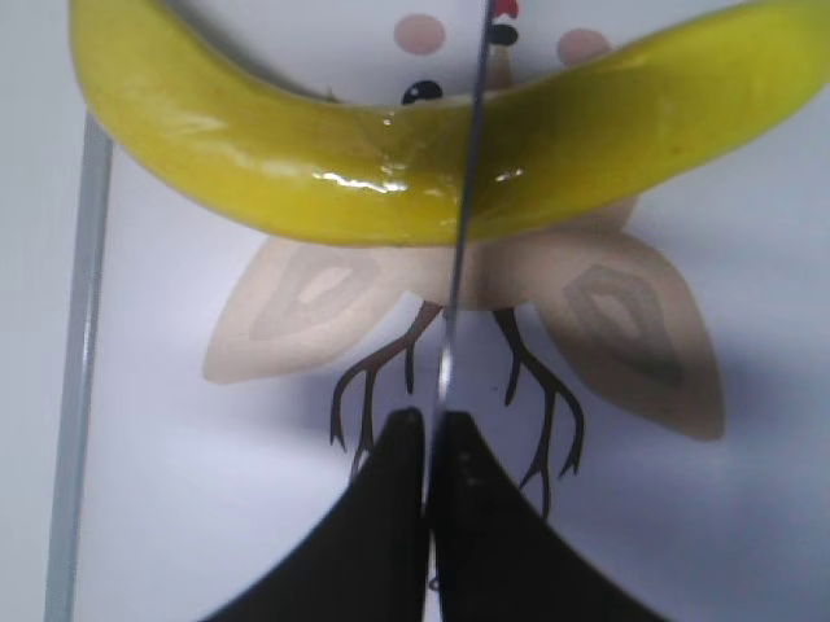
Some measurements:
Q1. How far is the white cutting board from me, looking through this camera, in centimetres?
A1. 16.9 centimetres

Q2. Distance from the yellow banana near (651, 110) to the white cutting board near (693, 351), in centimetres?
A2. 6.6 centimetres

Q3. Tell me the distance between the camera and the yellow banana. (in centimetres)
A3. 13.9 centimetres

